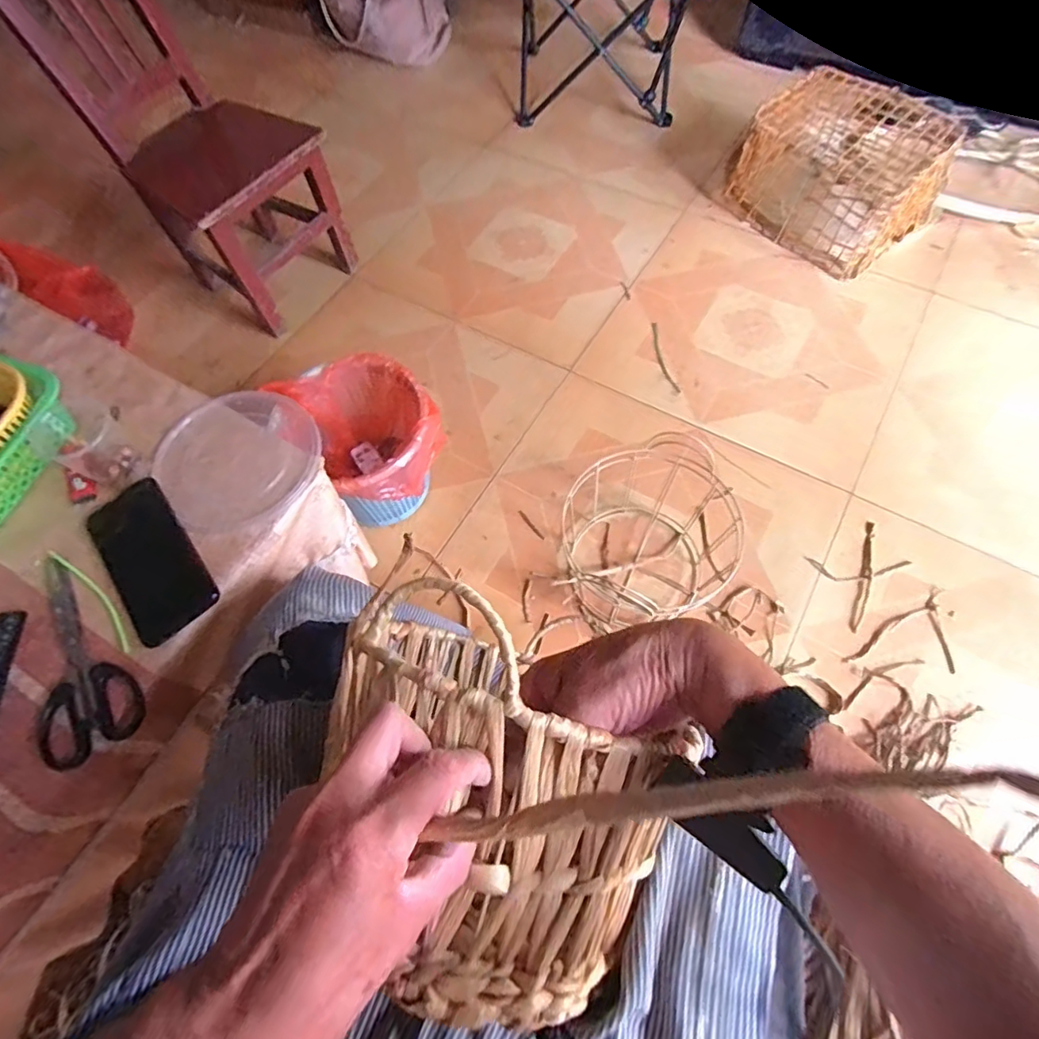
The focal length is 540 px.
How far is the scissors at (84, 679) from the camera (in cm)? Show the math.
Edge pixels: (70, 566), (59, 771)
Physical size across the view ~ 18.3 cm
Size in pixels = sqrt((70 - 59)**2 + (771 - 566)**2) = 205 px
Distance = focal length * physical size / size in pixels = 540 * 18.3 / 205 = 48.2 cm
